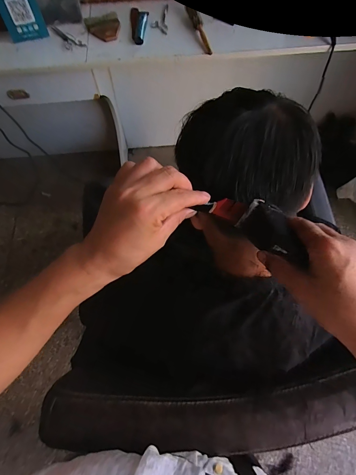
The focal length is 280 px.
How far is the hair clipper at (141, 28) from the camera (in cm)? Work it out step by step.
Opposite edges: (144, 11), (137, 45)
True size across the line of sight ≈ 11.5 cm
Size in pixels = sqrt((144 - 137)^2 + (45 - 11)^2) = 35 px
Depth = focal length * true size / size in pixels = 280 * 11.5 / 35 = 92.0 cm
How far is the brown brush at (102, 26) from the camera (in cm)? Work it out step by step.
Opposite edges: (84, 24), (120, 24)
True size across the line of sight ≈ 12.2 cm
Size in pixels = 120 - 84 = 36 px
Depth = focal length * true size / size in pixels = 280 * 12.2 / 36 = 94.9 cm
